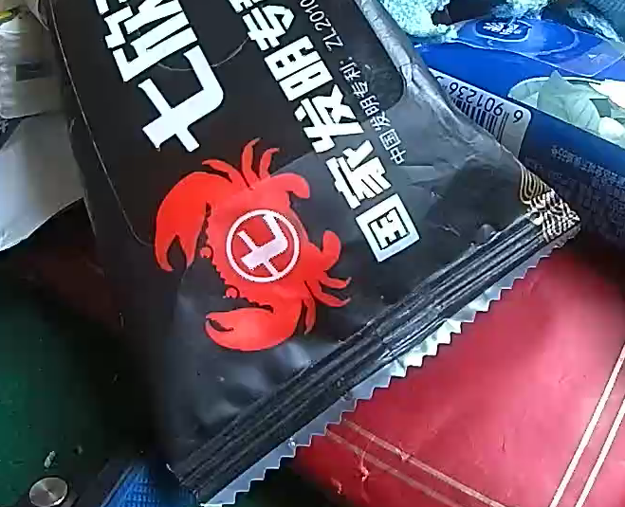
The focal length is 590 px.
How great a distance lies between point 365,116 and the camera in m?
0.085

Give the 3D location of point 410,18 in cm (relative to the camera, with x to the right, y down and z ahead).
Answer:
(1.8, -4.8, 11.2)

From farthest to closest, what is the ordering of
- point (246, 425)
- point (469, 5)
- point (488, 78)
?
1. point (469, 5)
2. point (488, 78)
3. point (246, 425)

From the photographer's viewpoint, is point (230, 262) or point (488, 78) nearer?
point (230, 262)

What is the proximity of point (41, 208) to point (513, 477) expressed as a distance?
0.104 m

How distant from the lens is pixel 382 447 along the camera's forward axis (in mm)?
91

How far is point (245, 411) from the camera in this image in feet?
0.261

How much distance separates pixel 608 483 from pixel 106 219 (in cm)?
8.9

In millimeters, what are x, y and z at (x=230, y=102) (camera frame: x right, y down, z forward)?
(-13, -22, 85)

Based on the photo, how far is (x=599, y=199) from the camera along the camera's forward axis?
0.094 metres

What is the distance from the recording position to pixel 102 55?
90 mm

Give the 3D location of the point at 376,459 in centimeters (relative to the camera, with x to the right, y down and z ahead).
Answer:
(0.9, 3.3, 9.1)

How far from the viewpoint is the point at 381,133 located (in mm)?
85

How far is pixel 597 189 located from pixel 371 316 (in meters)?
0.048

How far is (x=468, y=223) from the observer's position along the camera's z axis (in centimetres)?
8.3

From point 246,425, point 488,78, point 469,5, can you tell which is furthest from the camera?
point 469,5

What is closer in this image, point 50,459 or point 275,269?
point 275,269

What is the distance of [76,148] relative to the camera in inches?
3.59

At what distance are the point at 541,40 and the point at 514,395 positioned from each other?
0.074 meters

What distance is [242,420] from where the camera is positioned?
8.0 centimetres

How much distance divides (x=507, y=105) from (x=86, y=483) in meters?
0.099
